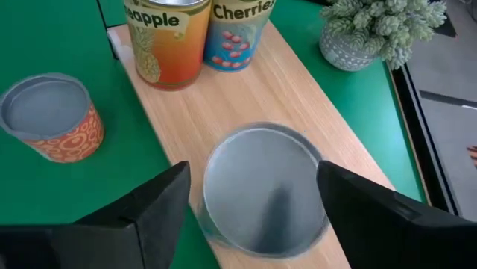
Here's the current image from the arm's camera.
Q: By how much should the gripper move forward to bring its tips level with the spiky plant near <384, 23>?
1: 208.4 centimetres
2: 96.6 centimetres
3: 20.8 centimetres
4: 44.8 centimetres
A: 3: 20.8 centimetres
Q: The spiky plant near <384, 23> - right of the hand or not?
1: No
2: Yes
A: 2: Yes
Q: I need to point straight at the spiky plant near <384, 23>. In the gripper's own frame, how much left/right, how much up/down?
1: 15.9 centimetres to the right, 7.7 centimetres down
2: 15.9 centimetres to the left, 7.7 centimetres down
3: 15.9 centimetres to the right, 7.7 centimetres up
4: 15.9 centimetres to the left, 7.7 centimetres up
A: 3: 15.9 centimetres to the right, 7.7 centimetres up
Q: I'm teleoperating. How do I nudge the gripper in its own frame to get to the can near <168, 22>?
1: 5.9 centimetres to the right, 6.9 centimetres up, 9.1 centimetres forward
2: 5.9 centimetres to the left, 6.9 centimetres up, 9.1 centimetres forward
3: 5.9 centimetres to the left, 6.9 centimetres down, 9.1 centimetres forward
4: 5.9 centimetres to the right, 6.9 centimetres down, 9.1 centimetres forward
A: 2: 5.9 centimetres to the left, 6.9 centimetres up, 9.1 centimetres forward
